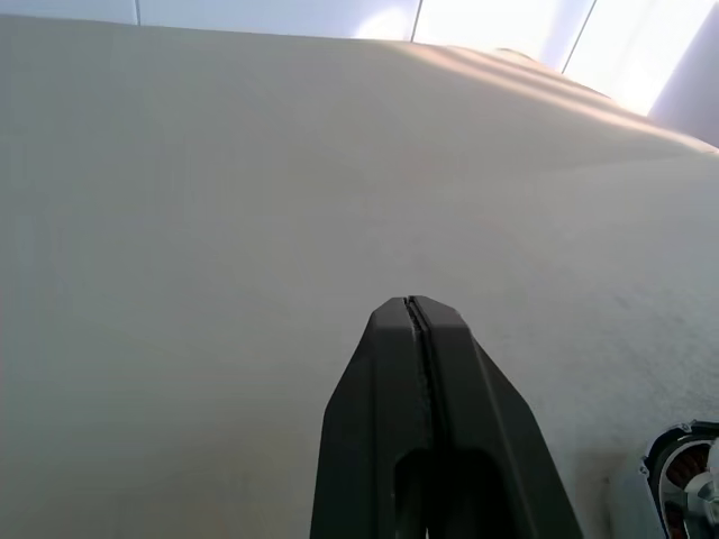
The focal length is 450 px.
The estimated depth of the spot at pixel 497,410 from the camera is 6.2 cm.
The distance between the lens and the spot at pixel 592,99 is 72.7 cm.
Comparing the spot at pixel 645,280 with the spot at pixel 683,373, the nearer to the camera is the spot at pixel 683,373.
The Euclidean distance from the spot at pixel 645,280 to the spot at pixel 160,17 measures 55.5 cm.
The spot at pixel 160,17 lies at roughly 49.7 cm from the camera.
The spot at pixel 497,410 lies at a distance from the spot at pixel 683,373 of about 25.0 cm.
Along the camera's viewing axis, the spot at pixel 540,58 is 90.2 cm out.
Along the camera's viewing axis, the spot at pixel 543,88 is 71.5 cm out.
